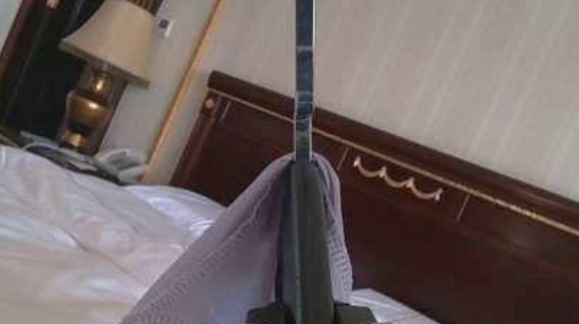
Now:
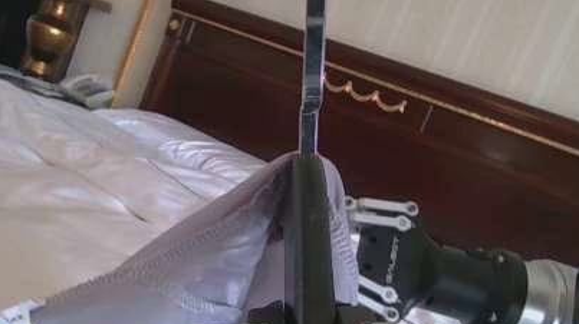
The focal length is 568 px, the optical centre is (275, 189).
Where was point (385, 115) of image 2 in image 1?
[420, 202]
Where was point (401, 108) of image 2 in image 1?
[436, 196]
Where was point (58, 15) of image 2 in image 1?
[97, 90]
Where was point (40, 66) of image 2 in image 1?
[76, 138]
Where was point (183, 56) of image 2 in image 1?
[217, 134]
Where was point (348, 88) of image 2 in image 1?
[382, 173]
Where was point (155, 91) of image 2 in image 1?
[187, 167]
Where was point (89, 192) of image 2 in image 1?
[124, 283]
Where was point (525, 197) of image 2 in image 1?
[568, 294]
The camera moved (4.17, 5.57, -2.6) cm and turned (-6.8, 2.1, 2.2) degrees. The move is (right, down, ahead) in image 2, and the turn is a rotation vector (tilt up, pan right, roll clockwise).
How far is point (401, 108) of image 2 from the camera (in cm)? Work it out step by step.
Same point in image 1: (436, 196)
Lens distortion: small
With the camera's turn undone = (436, 196) rotated by (6.8, -2.1, -2.2) degrees = (413, 123)
Disparity in y = 123 - 108 = 15 px
Pixels from centre = 123 - 189 = -66 px
Depth = (focal length · move down - pixels from centre · move ahead) / disparity = (568 · 5.57 - (-66) · (-2.6)) / 15 = (3163.76 - 171.6) / 15 = 2992.16 / 15 = 199.5 cm
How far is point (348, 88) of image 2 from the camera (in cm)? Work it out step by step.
Same point in image 1: (382, 173)
Lens distortion: small
With the camera's turn undone = (382, 173) rotated by (6.8, -2.1, -2.2) degrees = (360, 102)
Disparity in y = 102 - 88 = 14 px
Pixels from centre = 102 - 189 = -87 px
Depth = (focal length · move down - pixels from centre · move ahead) / disparity = (568 · 5.57 - (-87) · (-2.6)) / 14 = (3163.76 - 226.2) / 14 = 2937.56 / 14 = 209.8 cm
